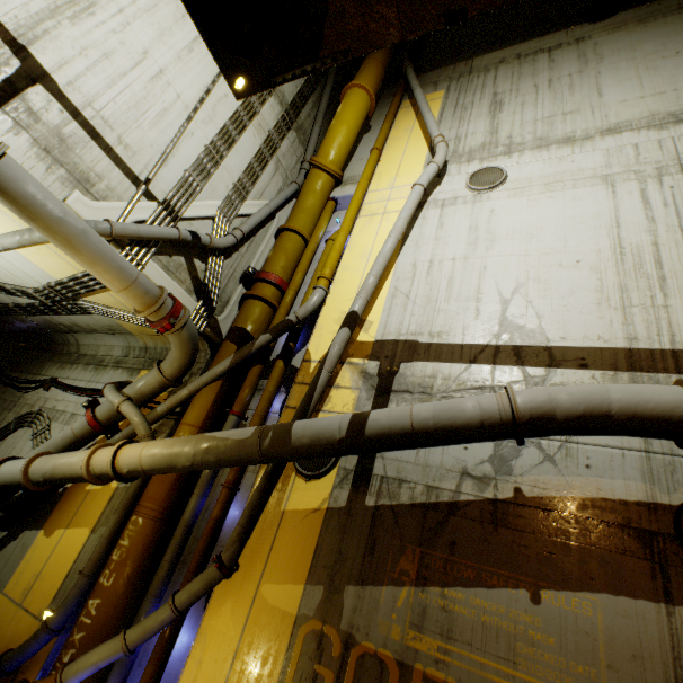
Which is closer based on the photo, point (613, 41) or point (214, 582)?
point (214, 582)

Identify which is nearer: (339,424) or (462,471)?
(339,424)

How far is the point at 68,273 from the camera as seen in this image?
6.94m

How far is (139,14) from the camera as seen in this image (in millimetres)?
6285

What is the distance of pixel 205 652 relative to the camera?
4562 millimetres

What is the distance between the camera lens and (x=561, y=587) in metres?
3.62

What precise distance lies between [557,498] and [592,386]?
1.46m

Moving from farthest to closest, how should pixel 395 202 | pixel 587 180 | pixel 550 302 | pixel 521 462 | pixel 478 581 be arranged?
1. pixel 395 202
2. pixel 587 180
3. pixel 550 302
4. pixel 521 462
5. pixel 478 581

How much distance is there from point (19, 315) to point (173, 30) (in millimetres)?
7772

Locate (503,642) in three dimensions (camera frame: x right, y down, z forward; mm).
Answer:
(1629, 3033, 3557)

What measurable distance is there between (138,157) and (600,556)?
861 cm

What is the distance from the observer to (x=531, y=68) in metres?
9.59

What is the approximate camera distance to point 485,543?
4.08 metres

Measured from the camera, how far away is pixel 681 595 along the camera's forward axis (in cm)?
327

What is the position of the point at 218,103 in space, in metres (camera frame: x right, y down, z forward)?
(-2.63, -5.10, 7.84)

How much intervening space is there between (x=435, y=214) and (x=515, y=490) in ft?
18.5

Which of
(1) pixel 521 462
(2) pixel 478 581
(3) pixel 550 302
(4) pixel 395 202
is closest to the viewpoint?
(2) pixel 478 581

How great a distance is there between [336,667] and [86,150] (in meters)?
7.73

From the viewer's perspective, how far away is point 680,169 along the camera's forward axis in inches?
235

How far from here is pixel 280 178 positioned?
9.76 meters

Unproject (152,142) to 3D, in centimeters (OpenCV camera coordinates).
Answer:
(-336, -354, 654)

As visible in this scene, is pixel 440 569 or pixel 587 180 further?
pixel 587 180

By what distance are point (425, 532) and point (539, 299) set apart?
151 inches
